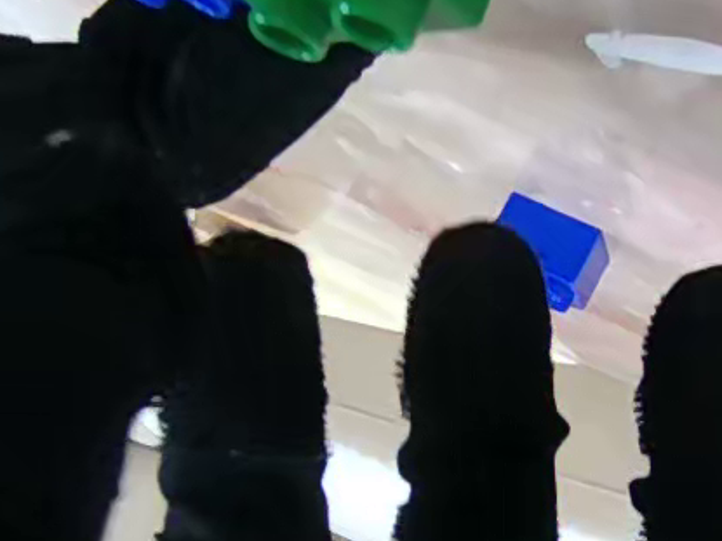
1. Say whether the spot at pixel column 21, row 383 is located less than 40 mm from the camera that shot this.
No.
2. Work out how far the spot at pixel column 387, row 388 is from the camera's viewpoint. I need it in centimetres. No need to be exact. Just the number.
59
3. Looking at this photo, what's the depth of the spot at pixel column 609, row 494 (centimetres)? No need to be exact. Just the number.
48
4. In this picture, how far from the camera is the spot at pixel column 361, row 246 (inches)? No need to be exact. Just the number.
21
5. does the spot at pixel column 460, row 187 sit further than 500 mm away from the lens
No.
